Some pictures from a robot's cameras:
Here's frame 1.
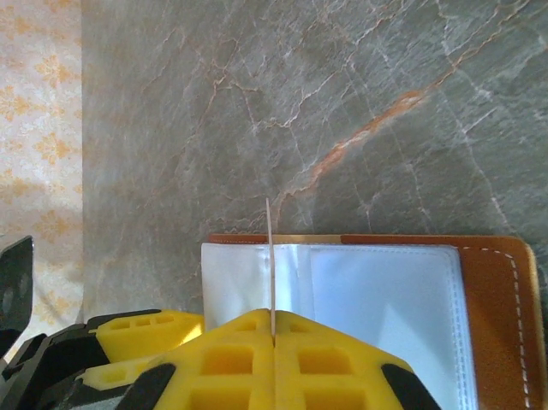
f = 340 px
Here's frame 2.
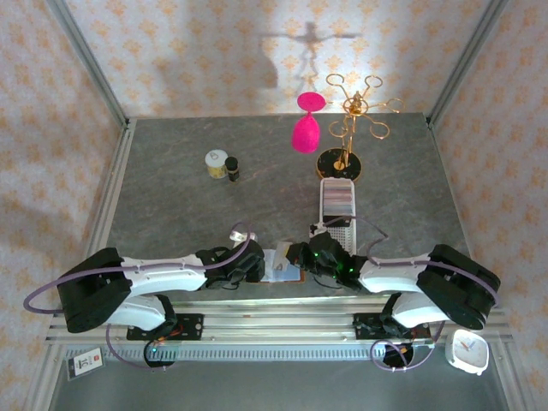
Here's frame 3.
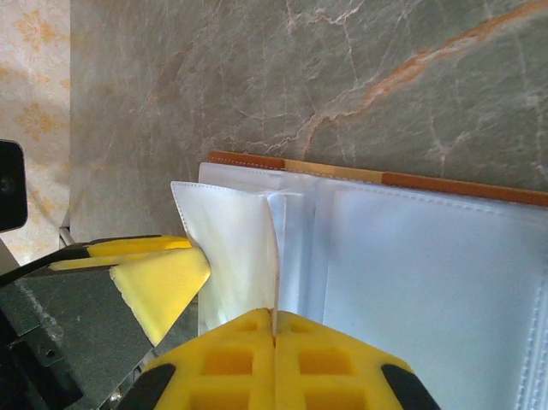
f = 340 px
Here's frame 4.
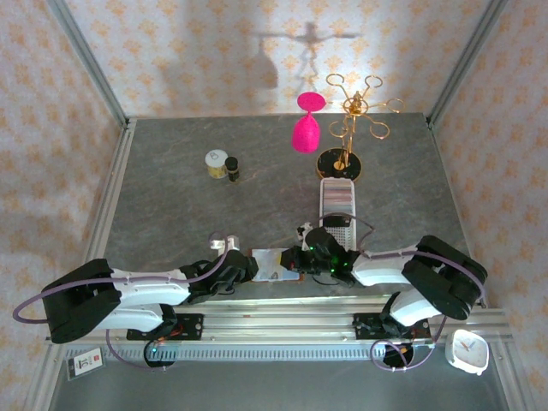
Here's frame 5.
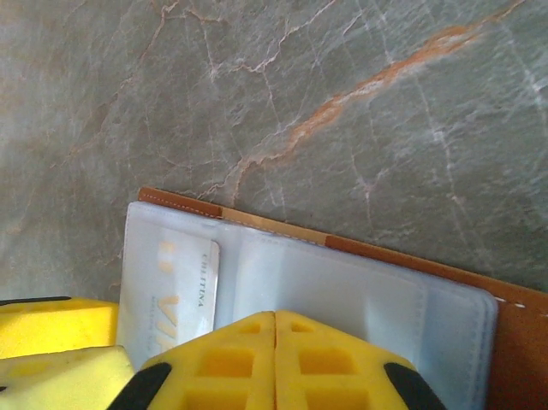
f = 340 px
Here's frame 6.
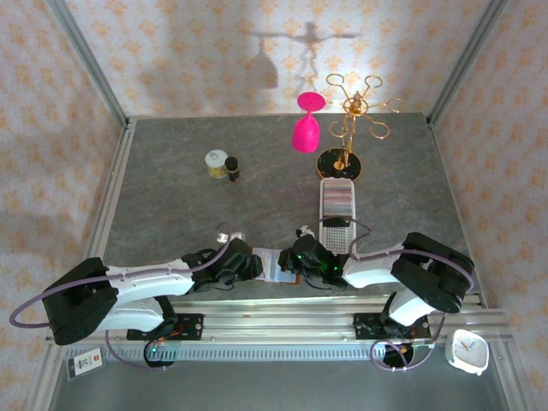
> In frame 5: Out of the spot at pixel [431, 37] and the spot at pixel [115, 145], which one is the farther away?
spot at pixel [115, 145]
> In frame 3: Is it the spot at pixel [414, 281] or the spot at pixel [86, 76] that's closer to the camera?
spot at pixel [414, 281]
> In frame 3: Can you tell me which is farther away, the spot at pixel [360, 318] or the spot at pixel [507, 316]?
spot at pixel [360, 318]
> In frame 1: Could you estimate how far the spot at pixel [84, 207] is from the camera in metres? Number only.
0.523
